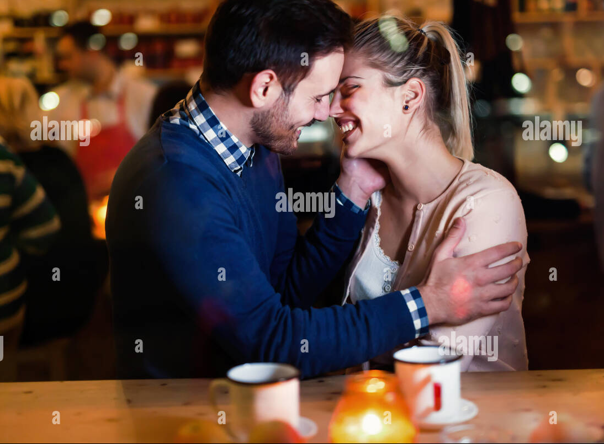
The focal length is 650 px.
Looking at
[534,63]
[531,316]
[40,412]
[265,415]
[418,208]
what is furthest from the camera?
[534,63]

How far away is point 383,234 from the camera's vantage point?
1433mm

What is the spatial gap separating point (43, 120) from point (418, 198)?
9.50 feet

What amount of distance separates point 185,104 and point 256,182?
0.78 feet

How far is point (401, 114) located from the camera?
1.34 m

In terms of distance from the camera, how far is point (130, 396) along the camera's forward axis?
0.98 m

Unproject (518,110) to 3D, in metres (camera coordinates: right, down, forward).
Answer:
(1.20, -0.62, 3.59)

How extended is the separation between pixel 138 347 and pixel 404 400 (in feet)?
2.04

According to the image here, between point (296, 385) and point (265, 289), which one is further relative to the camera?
point (265, 289)

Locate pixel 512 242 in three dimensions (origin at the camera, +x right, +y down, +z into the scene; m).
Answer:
(0.37, 0.04, 1.15)

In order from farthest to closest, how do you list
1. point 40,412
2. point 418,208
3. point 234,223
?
1. point 418,208
2. point 234,223
3. point 40,412

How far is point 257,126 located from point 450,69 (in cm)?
46

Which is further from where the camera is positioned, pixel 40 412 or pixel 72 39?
pixel 72 39

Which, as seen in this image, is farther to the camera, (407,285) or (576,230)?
(576,230)

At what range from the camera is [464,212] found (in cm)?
123

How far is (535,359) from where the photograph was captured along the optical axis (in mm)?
2466

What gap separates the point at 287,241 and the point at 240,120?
377mm

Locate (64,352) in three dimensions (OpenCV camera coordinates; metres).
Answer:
(-0.85, 0.47, 2.31)

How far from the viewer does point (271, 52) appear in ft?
3.83

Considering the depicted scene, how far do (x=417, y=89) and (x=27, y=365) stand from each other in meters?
1.74

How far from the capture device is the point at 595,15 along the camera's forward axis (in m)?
3.70

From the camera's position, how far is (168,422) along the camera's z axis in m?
0.89

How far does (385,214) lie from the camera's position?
4.78 feet
